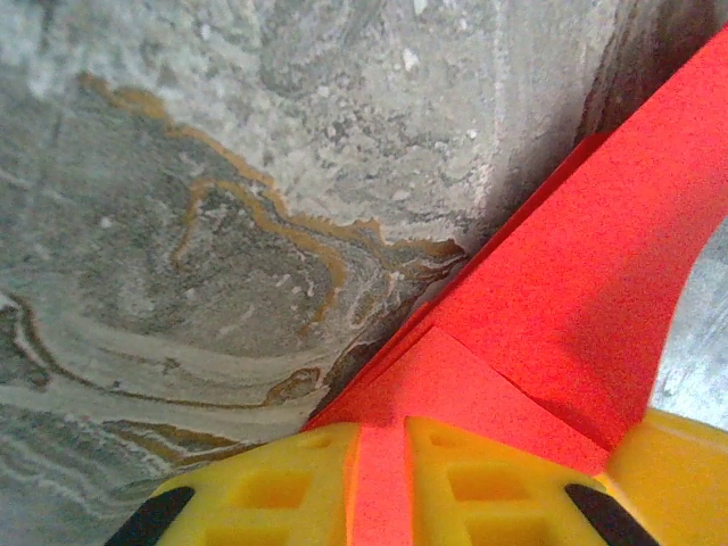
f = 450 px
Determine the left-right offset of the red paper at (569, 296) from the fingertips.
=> right: 1.8 inches
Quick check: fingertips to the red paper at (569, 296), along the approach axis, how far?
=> 1.0 inches
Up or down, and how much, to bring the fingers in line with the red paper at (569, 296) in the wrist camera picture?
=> up: 0.8 inches
